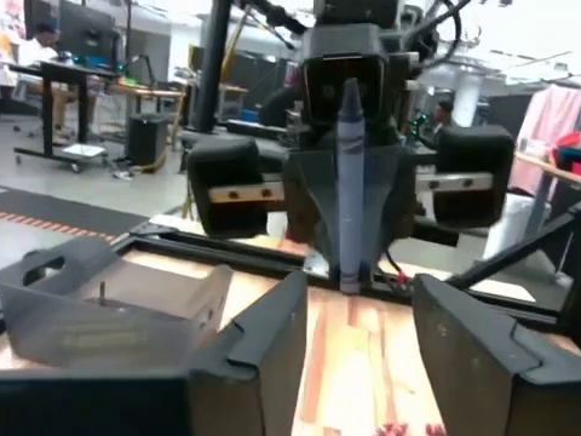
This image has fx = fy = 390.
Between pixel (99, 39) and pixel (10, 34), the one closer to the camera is pixel (99, 39).
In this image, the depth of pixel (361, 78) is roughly 215 mm.
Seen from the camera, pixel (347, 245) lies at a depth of 162 mm.
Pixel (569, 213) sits 546 mm from the camera.
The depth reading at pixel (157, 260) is 632 mm.
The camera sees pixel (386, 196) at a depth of 193 mm.
